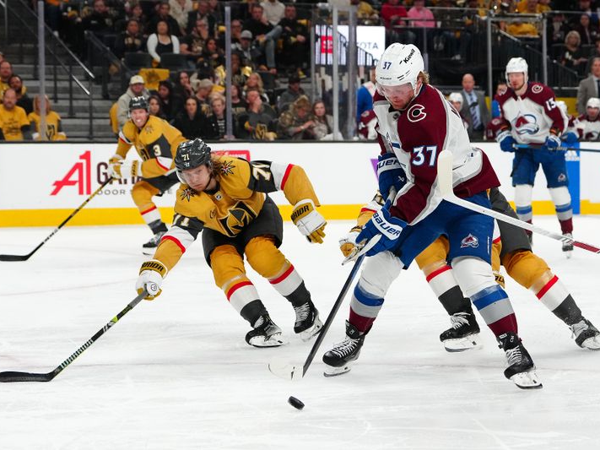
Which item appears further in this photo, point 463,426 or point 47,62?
point 47,62

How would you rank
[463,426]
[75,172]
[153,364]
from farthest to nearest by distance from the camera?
[75,172], [153,364], [463,426]

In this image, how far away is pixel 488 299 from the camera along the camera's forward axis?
5.67m

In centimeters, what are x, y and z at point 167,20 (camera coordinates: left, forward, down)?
(126, 1720, -194)

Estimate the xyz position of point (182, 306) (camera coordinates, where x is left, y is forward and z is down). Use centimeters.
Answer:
(57, 878, 39)

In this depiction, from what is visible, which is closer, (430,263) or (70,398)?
(70,398)

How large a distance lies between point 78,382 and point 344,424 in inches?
50.0

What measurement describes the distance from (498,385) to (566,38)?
44.8 feet

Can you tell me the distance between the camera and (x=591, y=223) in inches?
632

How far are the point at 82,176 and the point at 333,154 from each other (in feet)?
8.02

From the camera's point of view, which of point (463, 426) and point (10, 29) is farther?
point (10, 29)

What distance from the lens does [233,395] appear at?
18.4 ft

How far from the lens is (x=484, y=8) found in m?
19.4

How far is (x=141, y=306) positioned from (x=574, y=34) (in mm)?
11281

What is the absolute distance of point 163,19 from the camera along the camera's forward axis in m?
17.2

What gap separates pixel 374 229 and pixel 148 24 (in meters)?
11.8

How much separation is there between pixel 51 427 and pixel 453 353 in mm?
2137

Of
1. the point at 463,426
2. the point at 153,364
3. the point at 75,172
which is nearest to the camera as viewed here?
the point at 463,426

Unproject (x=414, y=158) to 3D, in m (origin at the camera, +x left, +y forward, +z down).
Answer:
(-0.35, 5.49, -0.20)

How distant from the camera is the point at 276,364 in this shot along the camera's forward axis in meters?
5.71

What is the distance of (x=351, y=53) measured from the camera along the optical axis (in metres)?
16.9

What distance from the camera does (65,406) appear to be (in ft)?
17.7

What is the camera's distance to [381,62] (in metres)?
5.64
